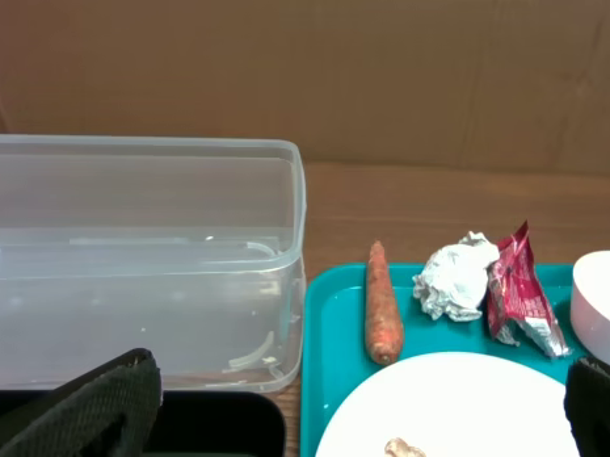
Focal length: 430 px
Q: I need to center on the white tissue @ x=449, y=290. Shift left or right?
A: Going by the photo, right.
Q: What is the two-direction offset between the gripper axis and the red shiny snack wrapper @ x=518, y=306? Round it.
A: Move 5 inches right and 5 inches down.
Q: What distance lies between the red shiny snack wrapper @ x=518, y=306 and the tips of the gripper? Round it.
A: The gap is 11 inches.
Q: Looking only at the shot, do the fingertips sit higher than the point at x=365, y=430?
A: Yes.
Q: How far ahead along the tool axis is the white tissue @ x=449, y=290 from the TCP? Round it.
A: Estimated 8 inches.
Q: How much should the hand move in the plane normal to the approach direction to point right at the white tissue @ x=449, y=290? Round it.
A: You'd move 3 inches right and 5 inches down.
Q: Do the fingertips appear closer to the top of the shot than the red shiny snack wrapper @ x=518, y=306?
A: No.
